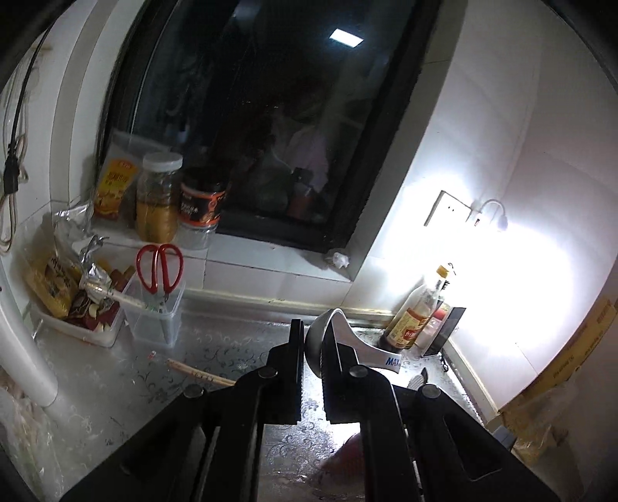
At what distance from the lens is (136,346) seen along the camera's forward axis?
30.3 cm

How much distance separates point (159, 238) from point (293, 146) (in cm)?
31.3

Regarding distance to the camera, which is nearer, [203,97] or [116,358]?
[116,358]

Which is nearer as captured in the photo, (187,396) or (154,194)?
(187,396)

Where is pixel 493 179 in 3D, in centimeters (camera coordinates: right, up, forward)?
(44.1, 20.3, 41.0)

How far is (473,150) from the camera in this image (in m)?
0.36

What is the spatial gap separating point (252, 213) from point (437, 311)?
0.50 meters

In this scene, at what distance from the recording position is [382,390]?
0.07 meters

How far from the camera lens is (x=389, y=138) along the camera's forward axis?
0.41 metres

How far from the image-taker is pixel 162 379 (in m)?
0.28

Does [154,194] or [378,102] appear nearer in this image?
[154,194]

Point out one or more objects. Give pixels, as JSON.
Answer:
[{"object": "white spoon", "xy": [361, 349]}]

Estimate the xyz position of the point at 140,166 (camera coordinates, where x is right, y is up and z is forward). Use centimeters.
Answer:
(-30.5, 17.9, 32.3)

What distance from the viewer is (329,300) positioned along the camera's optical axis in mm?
502

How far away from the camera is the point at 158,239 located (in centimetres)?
35.1

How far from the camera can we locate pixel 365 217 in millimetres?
484

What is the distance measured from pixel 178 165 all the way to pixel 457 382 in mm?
779

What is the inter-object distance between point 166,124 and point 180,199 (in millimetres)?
194
